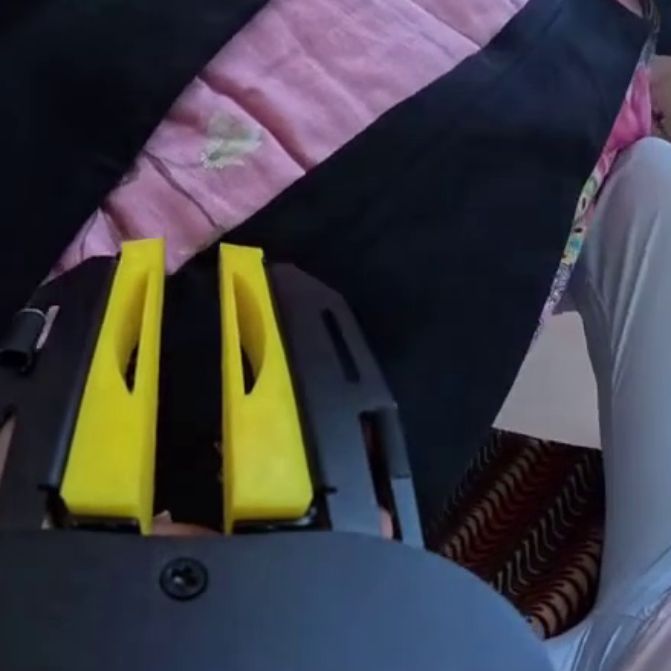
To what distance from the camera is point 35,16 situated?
5.69 inches

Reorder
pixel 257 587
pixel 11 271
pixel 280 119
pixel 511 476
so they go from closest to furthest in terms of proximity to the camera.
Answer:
1. pixel 257 587
2. pixel 11 271
3. pixel 280 119
4. pixel 511 476

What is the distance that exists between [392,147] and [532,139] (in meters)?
0.100

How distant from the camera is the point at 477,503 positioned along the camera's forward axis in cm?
49.4

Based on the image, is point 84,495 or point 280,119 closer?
point 84,495

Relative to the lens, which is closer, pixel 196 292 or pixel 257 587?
pixel 257 587

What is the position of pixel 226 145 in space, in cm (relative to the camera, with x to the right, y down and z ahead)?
(-5.0, -9.1, 18.9)

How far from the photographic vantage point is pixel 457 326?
214 millimetres

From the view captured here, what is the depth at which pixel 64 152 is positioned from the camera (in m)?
0.158

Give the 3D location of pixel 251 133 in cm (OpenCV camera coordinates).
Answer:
(-3.8, -9.8, 19.3)

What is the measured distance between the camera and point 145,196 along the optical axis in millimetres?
175

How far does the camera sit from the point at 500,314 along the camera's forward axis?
0.736ft

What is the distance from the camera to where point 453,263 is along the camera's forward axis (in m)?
0.214

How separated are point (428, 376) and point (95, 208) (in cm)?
17.3

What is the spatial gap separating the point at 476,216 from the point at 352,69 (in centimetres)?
10.4

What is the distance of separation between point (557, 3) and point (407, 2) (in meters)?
0.157

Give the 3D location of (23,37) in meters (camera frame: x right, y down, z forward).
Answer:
(-0.154, -0.152, 0.143)

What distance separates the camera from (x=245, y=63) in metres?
0.192

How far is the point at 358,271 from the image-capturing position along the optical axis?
7.76 inches

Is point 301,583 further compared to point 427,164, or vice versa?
point 427,164

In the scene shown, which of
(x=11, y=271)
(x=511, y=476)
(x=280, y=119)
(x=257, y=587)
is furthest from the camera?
(x=511, y=476)

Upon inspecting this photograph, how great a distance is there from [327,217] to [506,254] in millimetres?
102

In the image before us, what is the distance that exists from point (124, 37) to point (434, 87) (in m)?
0.178
